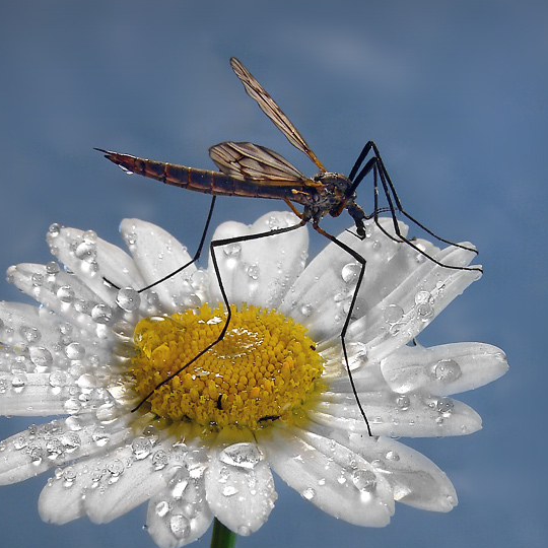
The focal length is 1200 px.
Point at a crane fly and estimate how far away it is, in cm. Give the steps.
Position in the image: (286, 189)
Edge pixels: (97, 149), (478, 268)
Size in pixels = sqrt((478 - 97)**2 + (268 - 149)**2) = 399 px
Real size ~ 2.9 cm
Distance = focal length * real size / size in pixels = 1200 * 2.9 / 399 = 8.7 cm
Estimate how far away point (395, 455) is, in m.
0.082
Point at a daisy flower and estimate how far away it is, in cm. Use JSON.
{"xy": [229, 387], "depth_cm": 8.6}
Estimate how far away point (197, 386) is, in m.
0.087
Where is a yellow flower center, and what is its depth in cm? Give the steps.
Position in the image: (227, 369)
Edge pixels: (130, 363), (321, 371)
Size in pixels = sqrt((321 - 130)**2 + (371 - 363)**2) = 191 px
Real size ~ 1.4 cm
Distance = focal length * real size / size in pixels = 1200 * 1.4 / 191 = 8.8 cm
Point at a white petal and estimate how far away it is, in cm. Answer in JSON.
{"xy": [46, 450], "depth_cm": 8.3}
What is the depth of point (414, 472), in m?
0.080
